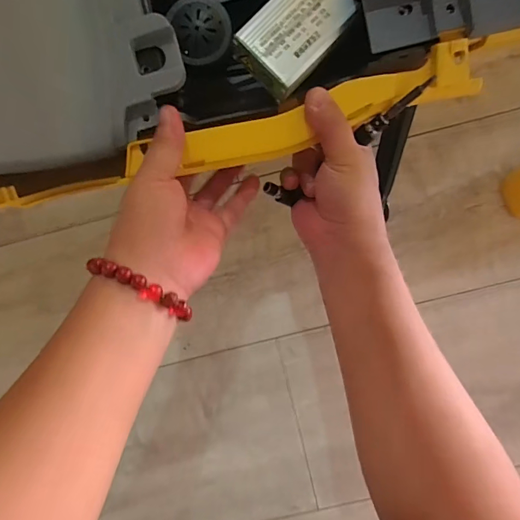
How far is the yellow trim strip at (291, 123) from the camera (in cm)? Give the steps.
Edge pixels: (126, 174), (470, 65)
Real size ≈ 26.0 cm
Size in pixels = √((470 - 126)² + (174 - 65)²) = 361 px
Focal length ≈ 410 px
Depth = focal length · real size / size in pixels = 410 · 26.0 / 361 = 29.5 cm
